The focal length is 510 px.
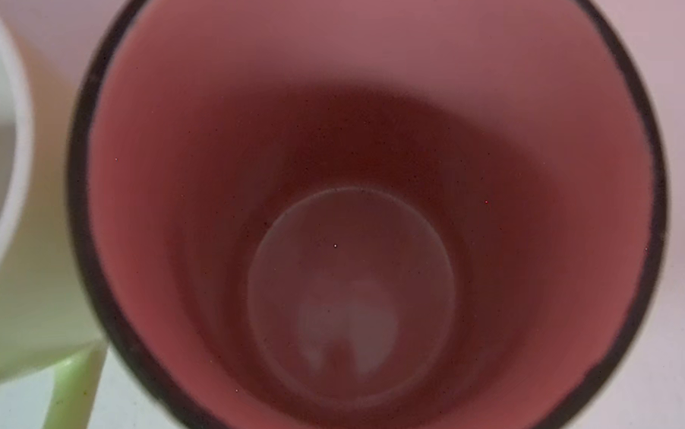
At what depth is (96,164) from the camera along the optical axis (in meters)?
0.067

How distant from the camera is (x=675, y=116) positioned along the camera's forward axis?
0.204 m

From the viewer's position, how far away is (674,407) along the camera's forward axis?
18.2 cm

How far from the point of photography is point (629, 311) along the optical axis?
0.065 meters

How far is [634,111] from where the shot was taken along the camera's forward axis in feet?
0.245

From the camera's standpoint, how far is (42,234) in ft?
0.318

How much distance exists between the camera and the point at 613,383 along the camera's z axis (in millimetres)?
184
